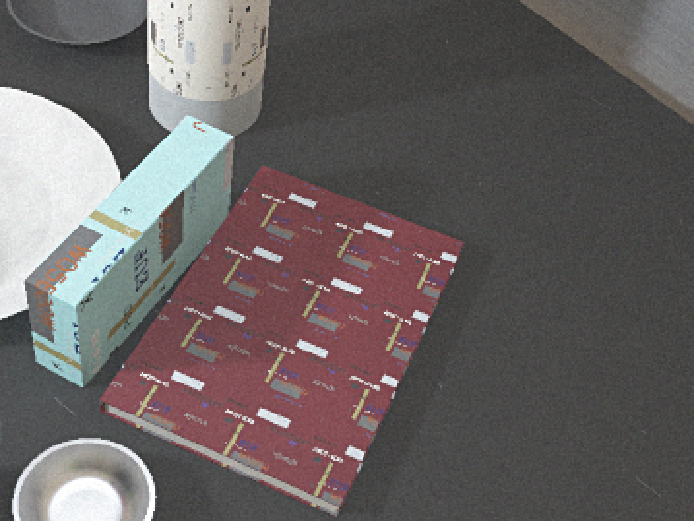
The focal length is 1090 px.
(1) Next: the bowl seen at column 84, row 502 or the point at column 43, row 186, which is closer to the camera?
Solution: bowl seen at column 84, row 502
(2) Next: the point at column 466, row 109 or the point at column 148, row 479, which is closer to the camera?
Solution: point at column 148, row 479
(3) Next: the point at column 169, row 214 or the point at column 450, row 134, which is closer to the camera?
Solution: point at column 169, row 214
(4) Looking at this photo, what's the depth of the book seen at column 287, row 337? (Unit: centimeters) Just the number.
Solution: 70.3
(5) the camera and the point at column 169, row 237 more than 30cm apart? (Y/N)
Solution: Y.
(6) What's the depth of the point at column 309, row 314 in this frame? (Unit: centimeters) Just the number.
Solution: 71.8
